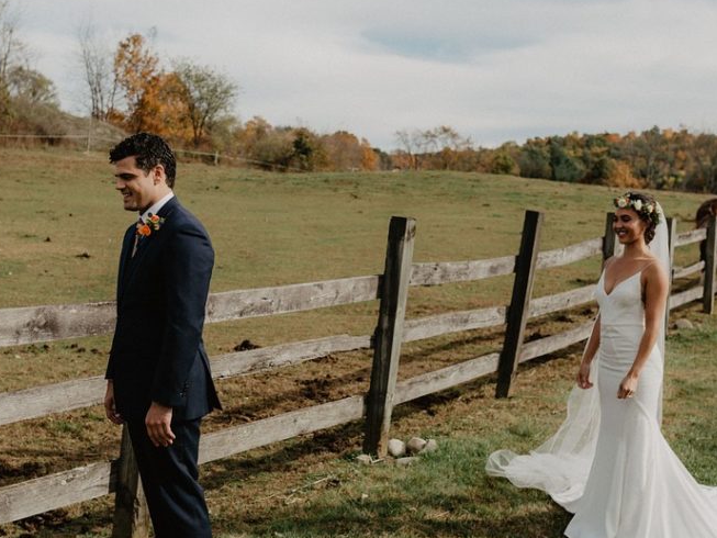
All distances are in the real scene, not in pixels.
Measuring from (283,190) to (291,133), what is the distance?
31747 mm

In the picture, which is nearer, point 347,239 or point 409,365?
point 409,365

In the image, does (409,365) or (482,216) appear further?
(482,216)

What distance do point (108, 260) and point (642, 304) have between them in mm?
12989

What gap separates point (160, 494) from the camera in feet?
12.3

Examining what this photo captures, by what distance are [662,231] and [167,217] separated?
3.59 meters

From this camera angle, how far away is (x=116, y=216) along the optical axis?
2209cm

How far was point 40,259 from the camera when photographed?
16.0 m

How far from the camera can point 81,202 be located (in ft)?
80.8

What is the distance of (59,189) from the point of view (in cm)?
2745

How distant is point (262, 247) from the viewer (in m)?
19.1

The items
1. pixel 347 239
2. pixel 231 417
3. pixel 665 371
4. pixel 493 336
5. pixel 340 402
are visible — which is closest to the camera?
pixel 340 402

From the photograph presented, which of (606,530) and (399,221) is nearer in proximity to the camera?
(606,530)

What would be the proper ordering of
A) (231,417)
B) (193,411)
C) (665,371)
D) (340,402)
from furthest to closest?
(665,371), (231,417), (340,402), (193,411)

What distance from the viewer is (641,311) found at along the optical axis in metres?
5.00

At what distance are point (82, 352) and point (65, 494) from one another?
567cm

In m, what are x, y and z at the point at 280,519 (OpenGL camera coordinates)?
(-0.50, -1.62, -5.24)

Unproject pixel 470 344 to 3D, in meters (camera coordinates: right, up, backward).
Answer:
(1.51, -1.02, -11.01)

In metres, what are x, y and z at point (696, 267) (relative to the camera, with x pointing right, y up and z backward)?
(5.64, 0.03, -13.59)

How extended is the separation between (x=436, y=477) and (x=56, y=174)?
29406 mm

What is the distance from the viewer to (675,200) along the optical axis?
36516mm

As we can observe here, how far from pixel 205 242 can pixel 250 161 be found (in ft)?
173

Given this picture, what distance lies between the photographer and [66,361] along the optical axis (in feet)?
30.6
